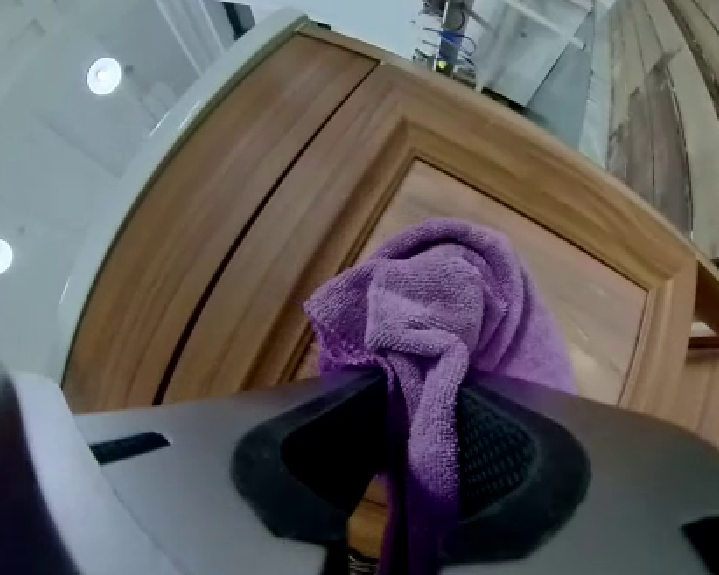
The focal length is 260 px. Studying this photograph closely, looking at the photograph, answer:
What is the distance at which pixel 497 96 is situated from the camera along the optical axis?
1.669 meters

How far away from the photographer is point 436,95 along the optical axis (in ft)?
0.404

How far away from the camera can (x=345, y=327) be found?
0.109 m

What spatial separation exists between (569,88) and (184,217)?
1.422 m

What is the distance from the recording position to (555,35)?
0.926 meters

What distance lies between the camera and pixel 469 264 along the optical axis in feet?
0.313

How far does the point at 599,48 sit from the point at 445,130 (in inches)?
53.75

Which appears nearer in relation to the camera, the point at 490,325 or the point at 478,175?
the point at 490,325

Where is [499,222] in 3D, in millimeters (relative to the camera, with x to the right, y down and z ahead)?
(74, -33, 123)

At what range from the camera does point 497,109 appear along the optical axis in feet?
0.394

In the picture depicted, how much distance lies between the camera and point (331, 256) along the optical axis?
12.3 cm

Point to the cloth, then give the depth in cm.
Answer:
[445,310], 9.3 cm

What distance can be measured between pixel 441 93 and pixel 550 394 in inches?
6.27

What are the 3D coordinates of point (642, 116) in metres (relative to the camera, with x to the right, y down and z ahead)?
(0.715, -0.419, 0.337)

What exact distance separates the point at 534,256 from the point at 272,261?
134 millimetres

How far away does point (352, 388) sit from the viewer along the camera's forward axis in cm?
8.3

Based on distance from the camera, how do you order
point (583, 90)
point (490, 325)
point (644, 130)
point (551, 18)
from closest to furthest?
1. point (490, 325)
2. point (644, 130)
3. point (583, 90)
4. point (551, 18)

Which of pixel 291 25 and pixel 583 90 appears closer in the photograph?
pixel 291 25
